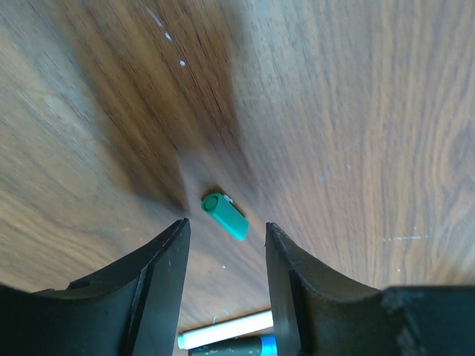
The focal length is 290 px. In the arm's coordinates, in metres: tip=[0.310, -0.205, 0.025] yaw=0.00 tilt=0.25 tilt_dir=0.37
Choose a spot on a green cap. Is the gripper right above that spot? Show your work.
Green cap: pixel (215, 204)
Spot straight below the gripper: (225, 225)
Offset right in the picture ~ -0.004 m
Offset up in the picture ~ 0.013 m
Picture right, in the arm's axes = (cos(yaw), sin(yaw)) = (cos(0.00), sin(0.00)) = (1.000, 0.000)
Picture up, in the arm's axes = (-sin(yaw), cos(yaw)) = (0.000, 1.000)
Move = offset right * picture right + offset up * picture up = -0.004 * (1.000, 0.000) + 0.013 * (0.000, 1.000) = (-0.004, 0.013) m
Goal = tip + move = (0.310, -0.205) + (-0.004, 0.013) = (0.306, -0.192) m
Distance to move = sqrt((-0.004)**2 + 0.013**2) = 0.014 m
Lined up (within 0.02 m)? 0.014 < 0.02, so yes
